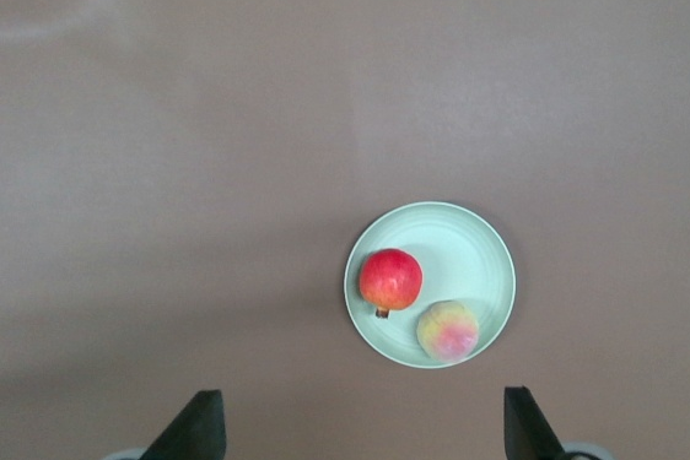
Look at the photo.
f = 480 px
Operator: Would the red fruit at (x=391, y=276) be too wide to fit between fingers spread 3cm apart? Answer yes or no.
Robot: yes
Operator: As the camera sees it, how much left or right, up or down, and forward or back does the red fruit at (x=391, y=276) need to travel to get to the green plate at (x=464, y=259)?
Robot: right by 9.7cm; up by 1.6cm; forward by 6.4cm
